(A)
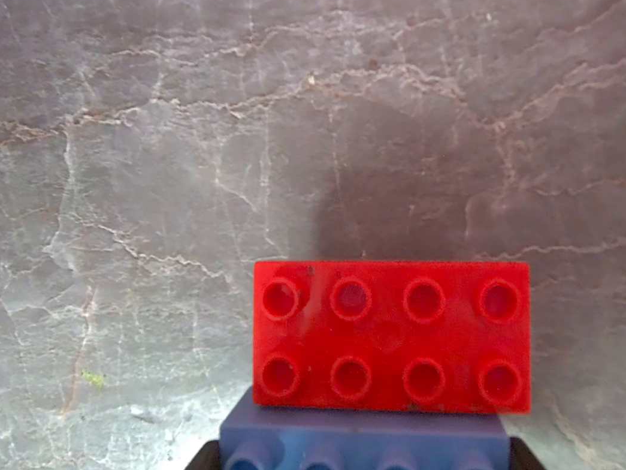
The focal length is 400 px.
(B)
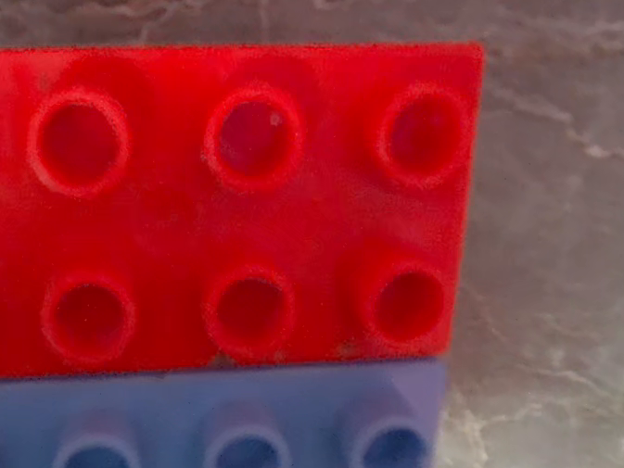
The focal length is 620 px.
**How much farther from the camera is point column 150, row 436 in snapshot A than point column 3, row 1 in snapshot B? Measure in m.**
0.060 meters

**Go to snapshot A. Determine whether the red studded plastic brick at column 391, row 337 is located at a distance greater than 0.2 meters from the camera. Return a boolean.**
False

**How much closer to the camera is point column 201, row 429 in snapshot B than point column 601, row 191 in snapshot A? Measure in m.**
0.046 meters

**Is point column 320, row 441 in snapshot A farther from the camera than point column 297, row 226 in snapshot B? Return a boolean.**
True

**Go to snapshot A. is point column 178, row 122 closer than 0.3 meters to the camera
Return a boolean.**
True

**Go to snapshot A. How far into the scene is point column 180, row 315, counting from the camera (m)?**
0.142 meters

